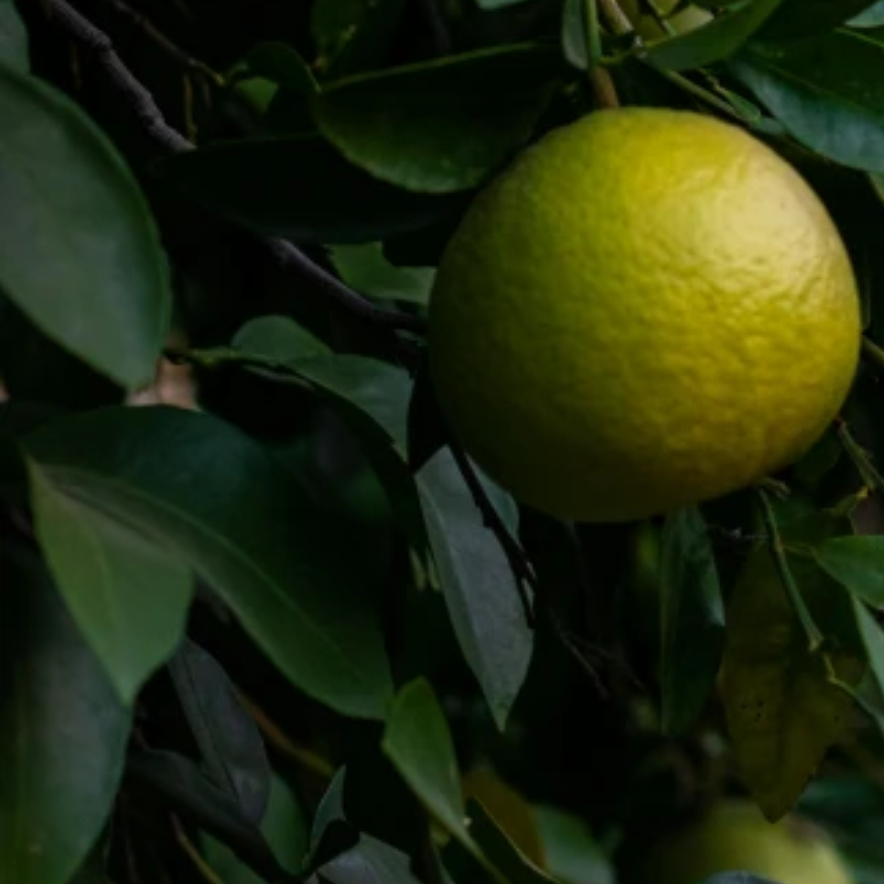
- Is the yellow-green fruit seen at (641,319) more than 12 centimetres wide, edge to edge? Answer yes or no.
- No
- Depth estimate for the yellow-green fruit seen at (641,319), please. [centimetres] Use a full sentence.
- The camera sees the yellow-green fruit seen at (641,319) at a depth of 61.4 centimetres.
